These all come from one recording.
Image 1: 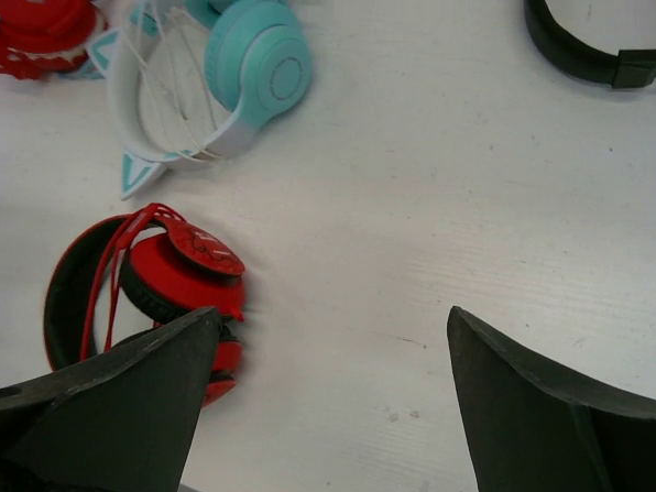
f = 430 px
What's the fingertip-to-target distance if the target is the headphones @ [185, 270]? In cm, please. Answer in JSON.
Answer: {"estimate_cm": 17.4}
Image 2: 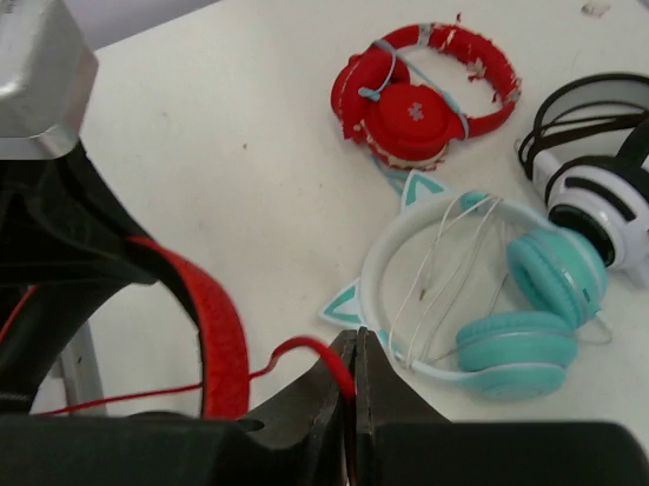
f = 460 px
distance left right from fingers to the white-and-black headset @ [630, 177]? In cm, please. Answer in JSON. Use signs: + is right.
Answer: {"right_cm": 19.3}
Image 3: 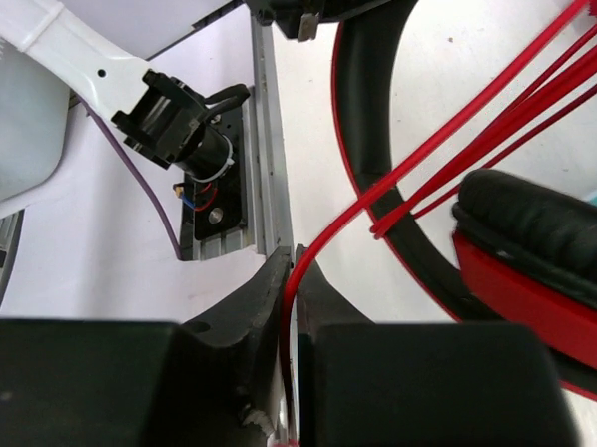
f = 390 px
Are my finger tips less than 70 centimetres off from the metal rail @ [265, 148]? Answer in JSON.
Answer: {"estimate": true}
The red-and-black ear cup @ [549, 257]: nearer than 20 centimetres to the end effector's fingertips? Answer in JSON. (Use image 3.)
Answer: {"estimate": true}
